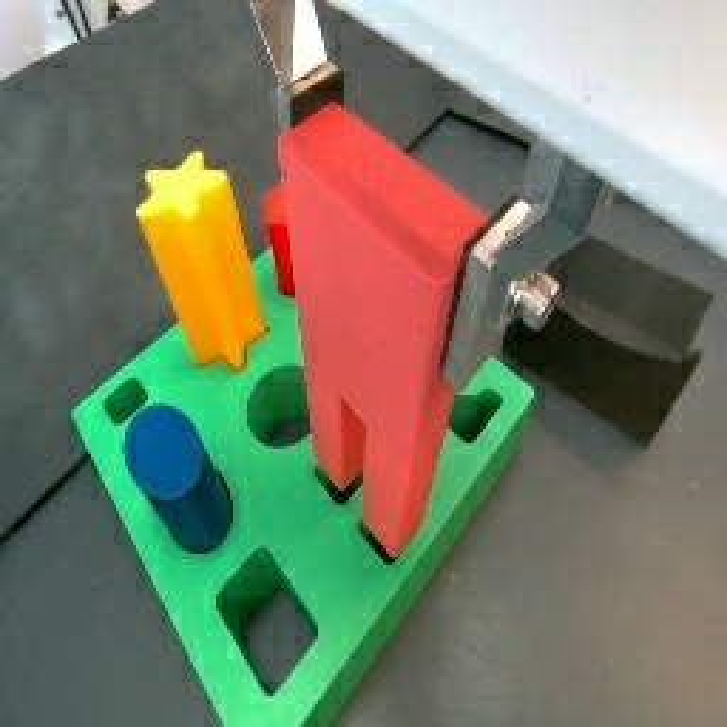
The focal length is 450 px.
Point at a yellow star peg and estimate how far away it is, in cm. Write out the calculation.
Location: (191, 220)
Edge pixels: (165, 280), (245, 250)
Apparent size = sqrt((245 - 165)**2 + (280 - 250)**2) = 85 px
Physical size ~ 5.1 cm
Depth = focal length * physical size / apparent size = 450 * 5.1 / 85 = 27.0 cm
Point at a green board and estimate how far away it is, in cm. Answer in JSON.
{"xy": [288, 535], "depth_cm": 25.7}
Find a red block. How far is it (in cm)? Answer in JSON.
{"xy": [376, 239], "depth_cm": 12.4}
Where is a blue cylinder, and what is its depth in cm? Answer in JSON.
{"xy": [166, 452], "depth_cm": 23.0}
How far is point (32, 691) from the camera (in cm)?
27.2
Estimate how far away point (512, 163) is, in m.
0.51
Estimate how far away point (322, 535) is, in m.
0.26
